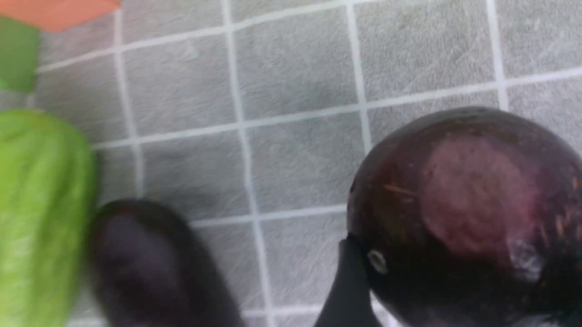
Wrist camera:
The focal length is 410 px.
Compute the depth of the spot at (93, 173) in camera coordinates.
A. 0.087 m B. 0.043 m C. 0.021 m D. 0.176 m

D.

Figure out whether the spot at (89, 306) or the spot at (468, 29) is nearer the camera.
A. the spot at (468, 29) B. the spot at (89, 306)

A.

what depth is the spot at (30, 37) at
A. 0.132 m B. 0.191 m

B.

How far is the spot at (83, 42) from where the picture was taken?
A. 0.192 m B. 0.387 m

A.

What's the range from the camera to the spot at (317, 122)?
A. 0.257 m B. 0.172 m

B.

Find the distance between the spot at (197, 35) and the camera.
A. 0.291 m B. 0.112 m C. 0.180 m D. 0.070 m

C.

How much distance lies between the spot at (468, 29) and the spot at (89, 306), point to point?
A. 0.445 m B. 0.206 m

B.

